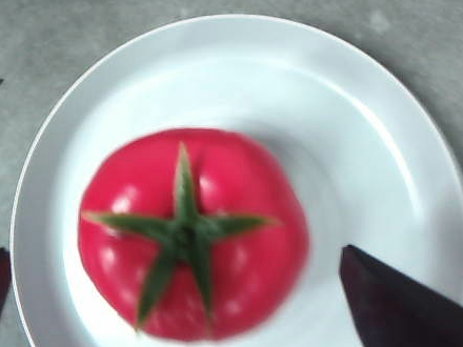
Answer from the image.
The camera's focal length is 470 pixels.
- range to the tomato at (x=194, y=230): 0.146 m
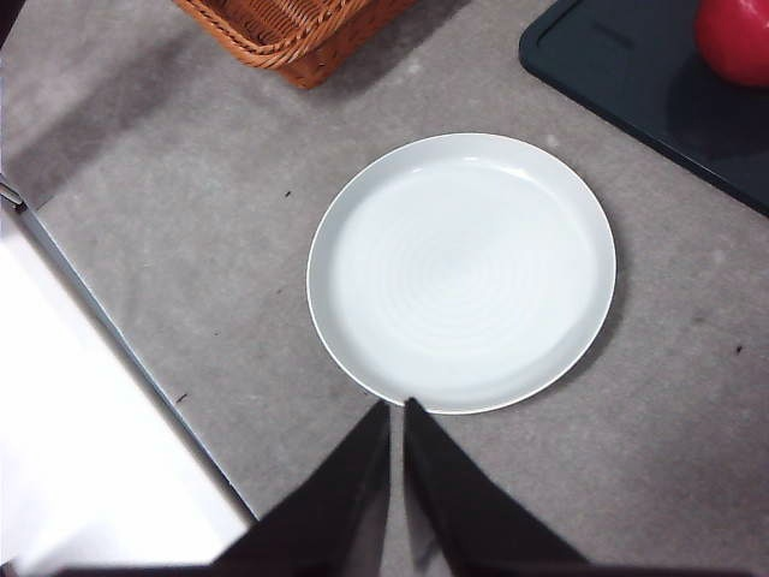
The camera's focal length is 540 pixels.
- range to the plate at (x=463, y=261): 0.343 m
